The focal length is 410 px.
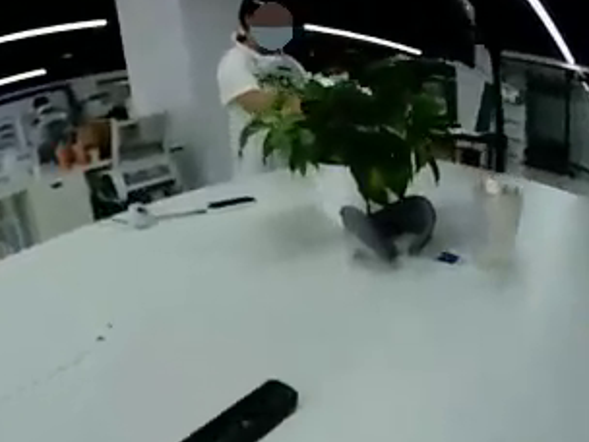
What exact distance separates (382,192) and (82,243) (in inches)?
25.38

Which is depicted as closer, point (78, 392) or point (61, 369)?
point (78, 392)

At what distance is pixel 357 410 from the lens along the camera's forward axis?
1.103 ft

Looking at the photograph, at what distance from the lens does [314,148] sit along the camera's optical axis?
704mm

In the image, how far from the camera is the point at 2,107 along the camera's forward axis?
376.9cm

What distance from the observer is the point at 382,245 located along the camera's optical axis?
62.2 cm

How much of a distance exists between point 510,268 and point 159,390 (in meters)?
0.579

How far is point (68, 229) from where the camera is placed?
234.3cm

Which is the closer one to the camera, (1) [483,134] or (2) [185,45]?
(1) [483,134]

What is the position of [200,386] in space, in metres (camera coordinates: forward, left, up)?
(0.366, 0.089, -0.160)

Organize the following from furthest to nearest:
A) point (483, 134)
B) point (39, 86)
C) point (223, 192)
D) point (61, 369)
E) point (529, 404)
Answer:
point (39, 86)
point (483, 134)
point (223, 192)
point (61, 369)
point (529, 404)

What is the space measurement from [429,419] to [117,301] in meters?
0.452

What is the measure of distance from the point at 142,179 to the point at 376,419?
261.0 centimetres

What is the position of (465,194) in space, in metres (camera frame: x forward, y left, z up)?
(1.081, -0.478, 0.100)

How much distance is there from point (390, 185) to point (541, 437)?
0.477m

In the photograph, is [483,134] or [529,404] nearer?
[529,404]

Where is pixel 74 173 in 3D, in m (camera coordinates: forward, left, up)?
(2.359, 1.359, 0.374)

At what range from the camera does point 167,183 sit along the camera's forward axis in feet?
9.189

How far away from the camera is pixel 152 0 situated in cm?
281.7

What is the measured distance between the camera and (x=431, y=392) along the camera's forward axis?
35.5cm

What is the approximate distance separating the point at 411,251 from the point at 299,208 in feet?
1.079

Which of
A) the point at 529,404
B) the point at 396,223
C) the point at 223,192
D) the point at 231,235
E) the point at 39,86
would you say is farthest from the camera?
the point at 39,86

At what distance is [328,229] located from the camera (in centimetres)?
79.5
